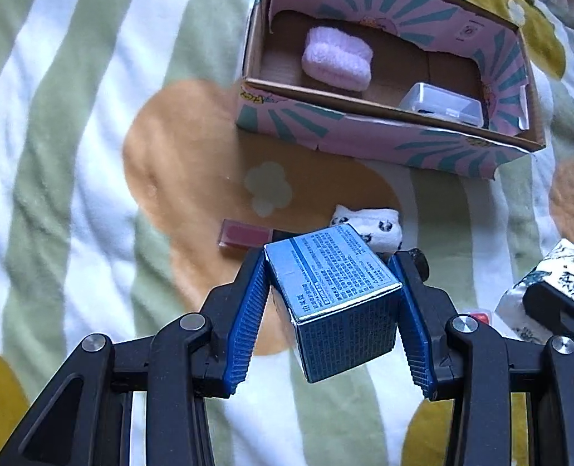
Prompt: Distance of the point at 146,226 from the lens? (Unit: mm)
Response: 280 millimeters

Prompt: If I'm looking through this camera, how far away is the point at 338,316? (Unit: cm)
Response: 10.0 centimeters

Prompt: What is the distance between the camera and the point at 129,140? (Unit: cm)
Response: 28.3 centimeters

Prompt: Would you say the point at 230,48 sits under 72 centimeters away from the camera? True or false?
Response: true

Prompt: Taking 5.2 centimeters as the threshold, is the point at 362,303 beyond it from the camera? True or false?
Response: true

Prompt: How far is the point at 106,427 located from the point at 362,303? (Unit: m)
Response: 0.079 meters

